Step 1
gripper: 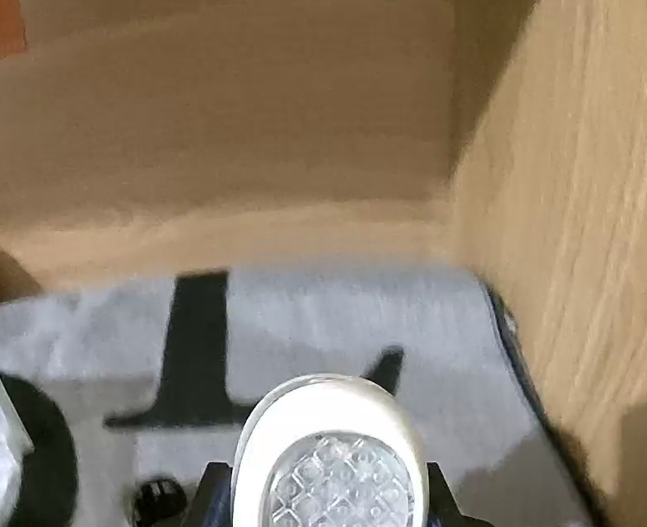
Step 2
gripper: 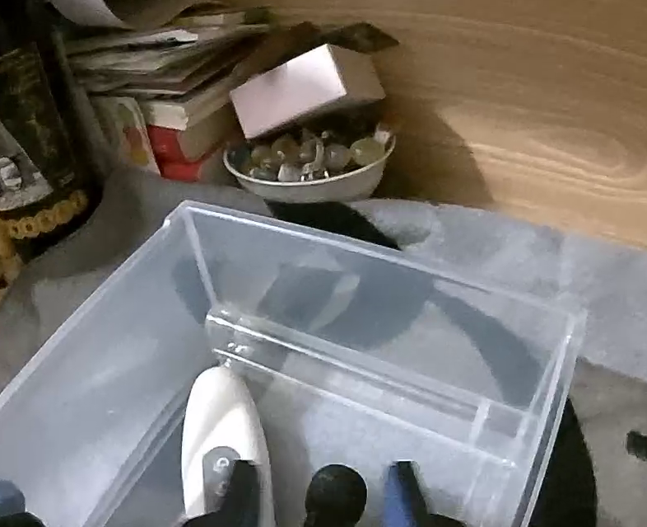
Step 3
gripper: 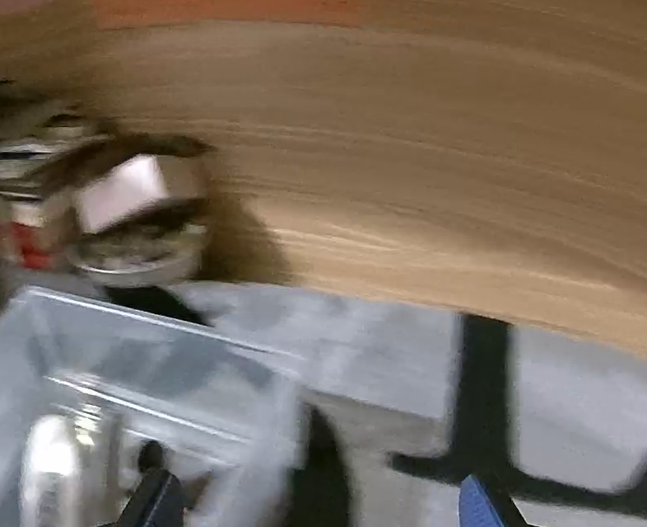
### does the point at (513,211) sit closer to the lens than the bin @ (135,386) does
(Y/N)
N

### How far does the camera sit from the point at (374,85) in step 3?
342 millimeters

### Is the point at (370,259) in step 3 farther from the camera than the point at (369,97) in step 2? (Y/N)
Y

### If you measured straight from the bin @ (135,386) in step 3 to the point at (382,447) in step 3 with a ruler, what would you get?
140 millimeters

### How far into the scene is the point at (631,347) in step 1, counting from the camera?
181 millimeters

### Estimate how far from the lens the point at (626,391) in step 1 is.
183 millimeters

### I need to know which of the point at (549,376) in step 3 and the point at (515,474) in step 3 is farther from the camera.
the point at (549,376) in step 3

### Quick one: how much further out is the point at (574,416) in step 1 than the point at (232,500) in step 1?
128 millimeters

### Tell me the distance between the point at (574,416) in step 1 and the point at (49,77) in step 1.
409 millimeters

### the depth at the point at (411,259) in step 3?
395 millimeters

